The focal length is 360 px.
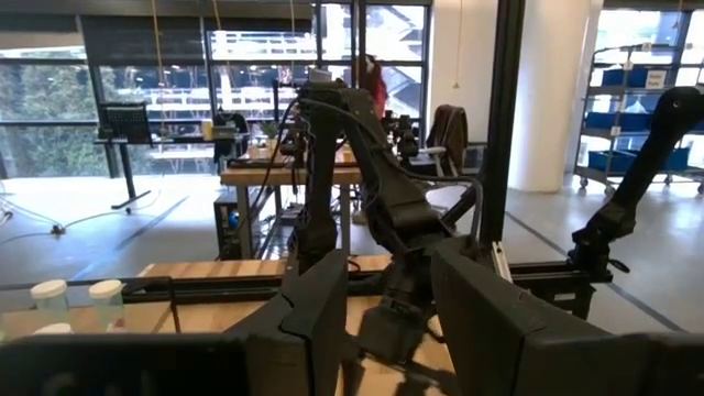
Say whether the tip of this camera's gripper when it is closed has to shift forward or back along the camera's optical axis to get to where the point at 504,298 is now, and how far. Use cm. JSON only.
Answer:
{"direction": "back", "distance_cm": 3.9}

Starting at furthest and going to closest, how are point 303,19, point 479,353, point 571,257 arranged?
point 303,19
point 571,257
point 479,353

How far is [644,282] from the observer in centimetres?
240.9

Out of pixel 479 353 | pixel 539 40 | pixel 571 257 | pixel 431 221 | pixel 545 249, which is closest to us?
pixel 479 353

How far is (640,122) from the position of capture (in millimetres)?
3866

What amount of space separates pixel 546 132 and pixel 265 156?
3.266 meters

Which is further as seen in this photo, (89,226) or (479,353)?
(89,226)

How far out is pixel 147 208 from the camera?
3761mm

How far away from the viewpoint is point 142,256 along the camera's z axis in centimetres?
268.9

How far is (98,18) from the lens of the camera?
4.002 metres

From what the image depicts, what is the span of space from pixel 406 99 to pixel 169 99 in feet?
9.599

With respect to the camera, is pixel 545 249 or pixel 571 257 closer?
pixel 571 257

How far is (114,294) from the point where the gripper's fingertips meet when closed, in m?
0.355

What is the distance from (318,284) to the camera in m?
0.079

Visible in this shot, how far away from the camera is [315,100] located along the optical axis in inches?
20.66

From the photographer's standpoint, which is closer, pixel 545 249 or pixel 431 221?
pixel 431 221

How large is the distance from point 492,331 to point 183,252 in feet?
9.931

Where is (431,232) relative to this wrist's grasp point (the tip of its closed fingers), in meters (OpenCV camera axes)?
(0.082, 0.019, 0.321)

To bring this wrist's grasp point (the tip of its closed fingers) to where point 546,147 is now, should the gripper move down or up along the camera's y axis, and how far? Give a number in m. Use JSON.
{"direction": "up", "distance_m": 0.628}

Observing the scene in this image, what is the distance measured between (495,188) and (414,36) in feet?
14.216

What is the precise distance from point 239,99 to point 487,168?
4199 mm

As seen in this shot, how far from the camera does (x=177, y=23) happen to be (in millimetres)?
4092

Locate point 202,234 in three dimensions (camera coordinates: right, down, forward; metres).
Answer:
(-1.327, 0.290, 3.086)

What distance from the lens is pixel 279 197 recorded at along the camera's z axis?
3.119 meters

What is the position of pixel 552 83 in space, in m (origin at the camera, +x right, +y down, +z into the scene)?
(2.146, -1.289, 3.848)

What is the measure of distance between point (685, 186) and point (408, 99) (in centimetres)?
394.4

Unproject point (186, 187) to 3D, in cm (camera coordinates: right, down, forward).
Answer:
(-212.1, -17.4, 444.6)
